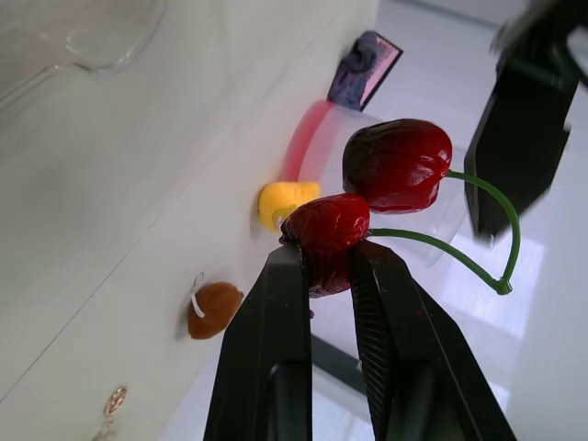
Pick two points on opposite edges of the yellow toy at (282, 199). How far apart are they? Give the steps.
True size ≈ 8.4 cm
Edges: (260, 220), (302, 182)
Size in pixels = √((302 − 260)² + (220 − 182)²) = 57 px
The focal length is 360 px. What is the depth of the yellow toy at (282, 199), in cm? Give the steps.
Depth = focal length × true size ÷ size in pixels = 360 × 8.4 ÷ 57 = 53.1 cm
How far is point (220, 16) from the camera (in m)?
0.274
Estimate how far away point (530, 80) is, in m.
0.133
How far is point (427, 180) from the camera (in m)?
0.101
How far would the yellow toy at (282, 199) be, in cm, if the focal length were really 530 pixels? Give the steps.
Depth = focal length × true size ÷ size in pixels = 530 × 8.4 ÷ 57 = 78.1 cm
